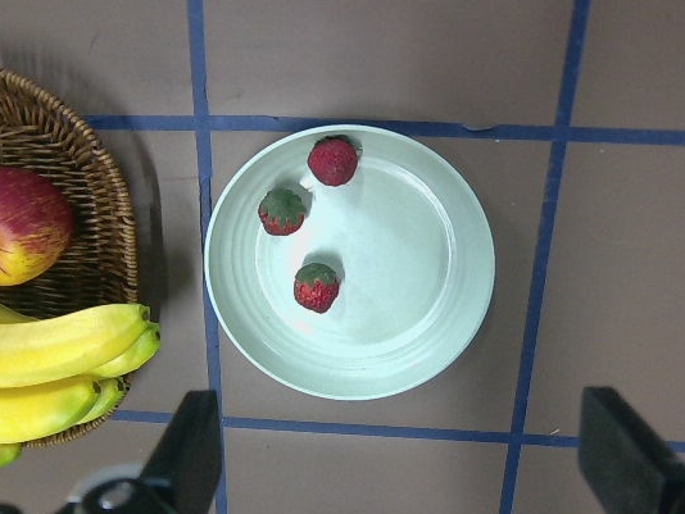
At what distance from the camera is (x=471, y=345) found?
444 mm

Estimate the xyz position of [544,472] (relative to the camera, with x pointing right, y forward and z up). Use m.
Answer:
(0.161, 0.476, -0.172)

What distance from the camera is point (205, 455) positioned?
0.13 metres

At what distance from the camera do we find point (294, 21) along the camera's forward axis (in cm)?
37.8

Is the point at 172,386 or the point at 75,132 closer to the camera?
the point at 75,132

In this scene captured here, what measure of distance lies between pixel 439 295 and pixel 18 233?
27.2 cm

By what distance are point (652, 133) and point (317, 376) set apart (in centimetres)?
28.1

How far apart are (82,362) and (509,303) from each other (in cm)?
28.5

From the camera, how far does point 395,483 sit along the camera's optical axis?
49.0 cm

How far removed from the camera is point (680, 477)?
0.342ft

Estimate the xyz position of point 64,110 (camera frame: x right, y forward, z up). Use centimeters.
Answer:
(-16.9, 36.8, 8.9)

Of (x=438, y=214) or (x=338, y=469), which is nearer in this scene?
(x=438, y=214)

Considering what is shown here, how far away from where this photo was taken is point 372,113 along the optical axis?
39.3cm

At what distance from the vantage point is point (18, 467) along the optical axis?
0.51 metres

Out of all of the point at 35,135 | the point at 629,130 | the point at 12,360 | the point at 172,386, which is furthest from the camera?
the point at 172,386

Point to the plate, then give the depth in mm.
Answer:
[423,271], 420 mm

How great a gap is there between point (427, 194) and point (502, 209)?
0.05m

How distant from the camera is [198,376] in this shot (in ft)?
1.54
